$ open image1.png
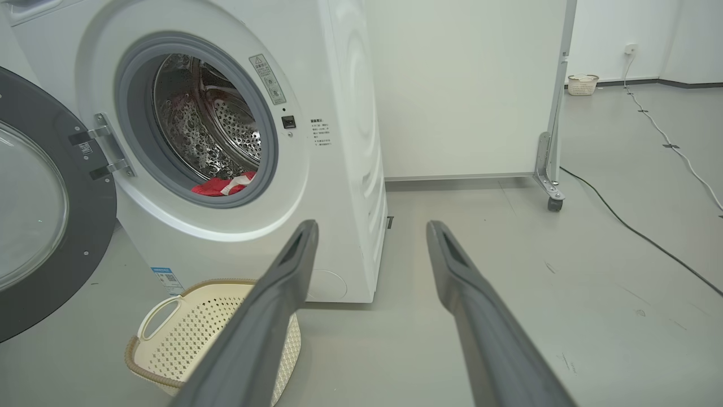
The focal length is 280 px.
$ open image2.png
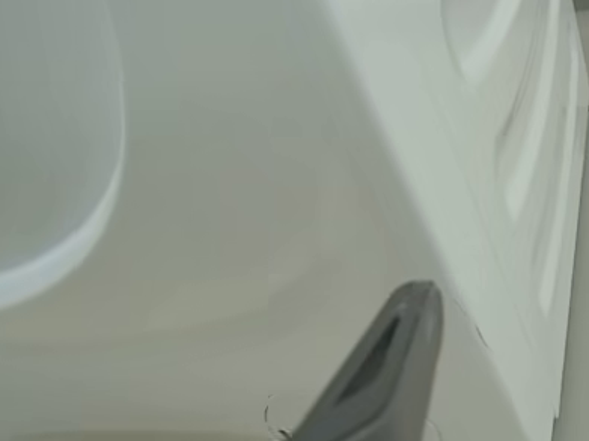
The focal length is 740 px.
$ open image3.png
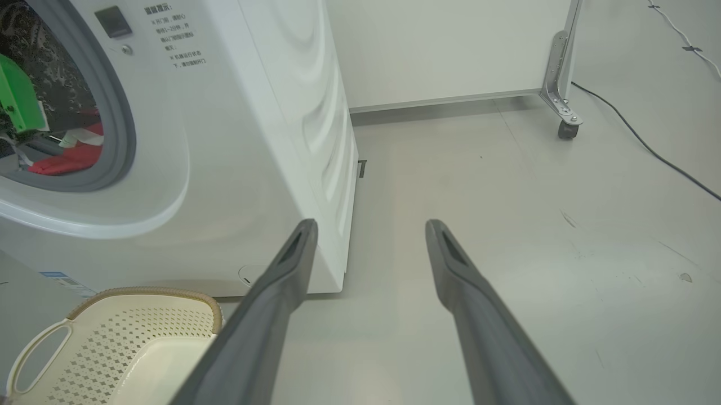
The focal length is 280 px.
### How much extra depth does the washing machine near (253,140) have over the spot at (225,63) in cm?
4.9 cm

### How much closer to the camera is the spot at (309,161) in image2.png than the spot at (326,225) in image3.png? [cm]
13.1 cm

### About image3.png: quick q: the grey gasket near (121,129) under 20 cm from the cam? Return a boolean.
False

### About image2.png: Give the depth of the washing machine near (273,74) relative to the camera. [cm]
27.9 cm

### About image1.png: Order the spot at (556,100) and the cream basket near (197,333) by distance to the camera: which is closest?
The cream basket near (197,333)

